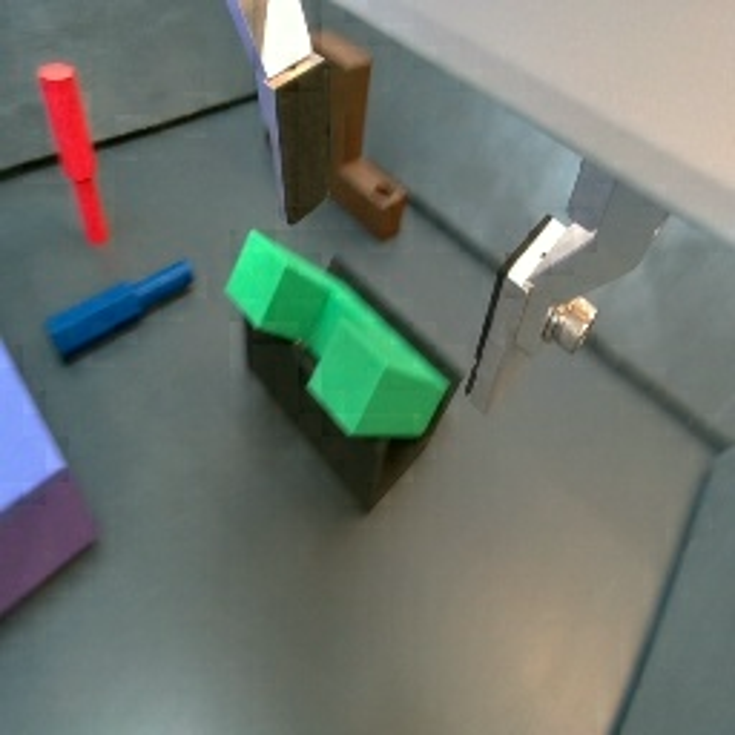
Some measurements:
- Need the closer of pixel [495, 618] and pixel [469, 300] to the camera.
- Pixel [495, 618].
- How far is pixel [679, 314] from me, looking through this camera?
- 35.2 cm.
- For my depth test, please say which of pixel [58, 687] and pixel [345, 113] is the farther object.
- Pixel [345, 113].
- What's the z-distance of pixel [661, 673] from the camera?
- 22.4 cm.
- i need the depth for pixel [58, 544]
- 21.6 cm.
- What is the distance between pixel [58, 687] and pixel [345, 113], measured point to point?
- 36.4 cm.
